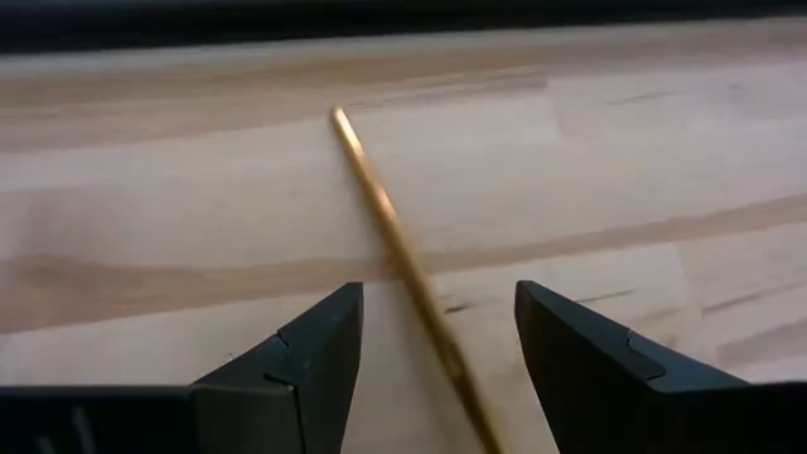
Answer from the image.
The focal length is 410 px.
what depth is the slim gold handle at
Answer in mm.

133 millimeters

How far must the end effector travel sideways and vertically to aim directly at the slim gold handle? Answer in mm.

Left 10 millimeters and up 1 millimeter

